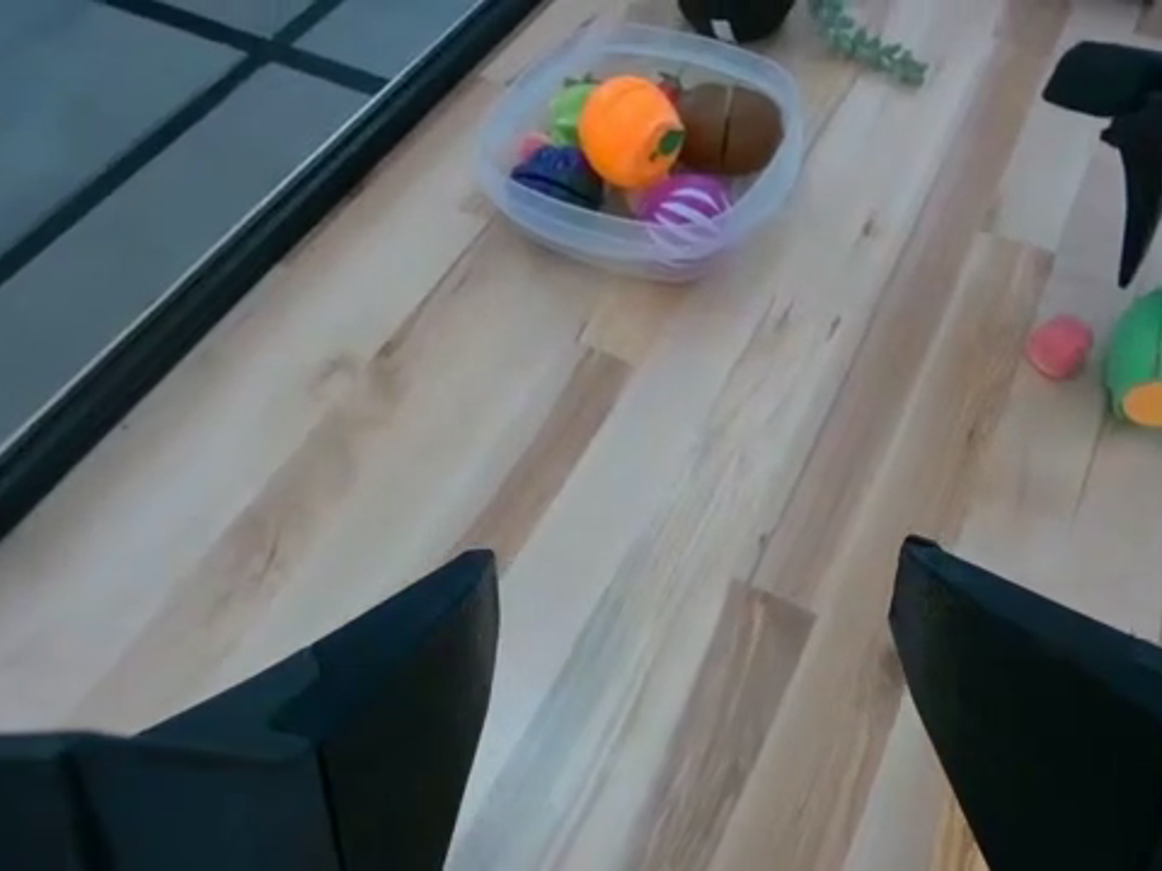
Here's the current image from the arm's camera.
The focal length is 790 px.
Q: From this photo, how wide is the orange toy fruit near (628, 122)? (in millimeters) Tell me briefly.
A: The orange toy fruit near (628, 122) measures 51 millimeters across.
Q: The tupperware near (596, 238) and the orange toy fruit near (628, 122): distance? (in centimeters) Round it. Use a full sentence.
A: The distance of the tupperware near (596, 238) from the orange toy fruit near (628, 122) is about 6 centimeters.
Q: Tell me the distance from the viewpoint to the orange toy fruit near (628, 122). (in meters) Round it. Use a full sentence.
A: The orange toy fruit near (628, 122) appears at a camera distance of 0.40 meters.
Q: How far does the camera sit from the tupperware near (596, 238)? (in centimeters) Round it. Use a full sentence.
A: The tupperware near (596, 238) appears at a camera distance of 41 centimeters.
